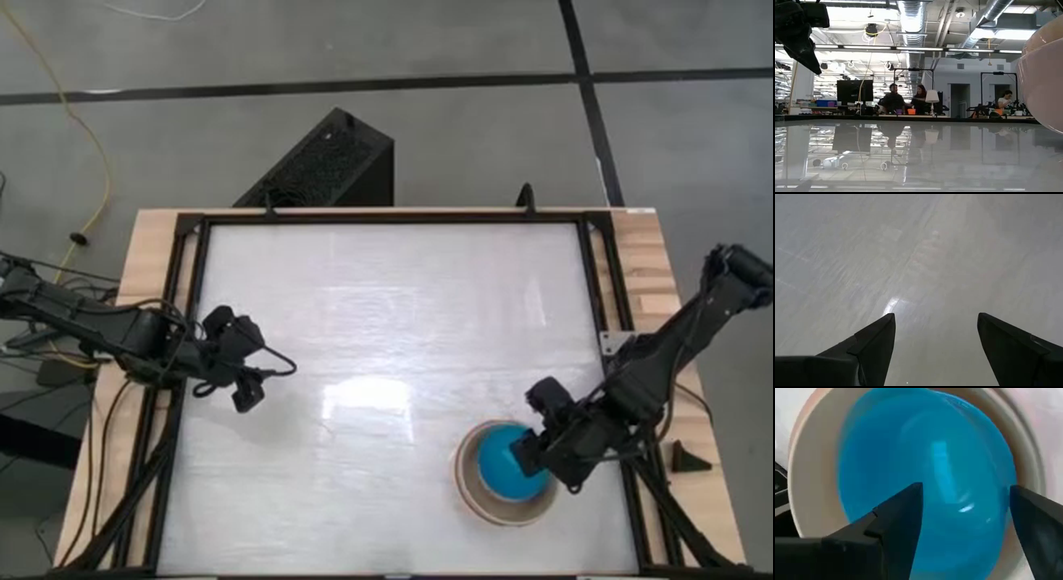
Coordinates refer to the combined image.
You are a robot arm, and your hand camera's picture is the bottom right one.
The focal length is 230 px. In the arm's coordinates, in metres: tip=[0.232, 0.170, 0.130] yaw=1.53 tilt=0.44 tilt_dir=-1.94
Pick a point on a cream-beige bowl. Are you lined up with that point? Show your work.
Cream-beige bowl: pixel (815, 468)
Going straight down, the gripper lands at: (1010, 446)
Error right in the image ~ -0.124 m
Error up in the image ~ -0.006 m
Image right, in the arm's axes = (cos(yaw), sin(yaw)) = (cos(1.53), sin(1.53)) = (0.041, 0.999)
Image up, in the arm's axes = (-sin(yaw), cos(yaw)) = (-0.999, 0.041)
Move = error right * image right + error up * image up = -0.124 * (0.041, 0.999) + (-0.006) * (-0.999, 0.041) = (0.001, -0.124) m
Target = tip + move = (0.232, 0.170) + (0.001, -0.124) = (0.233, 0.046) m
Length of the move = sqrt(0.001**2 + (-0.124)**2) = 0.124 m
Lined up (within 0.02 m)? 0.124 >= 0.02, so no
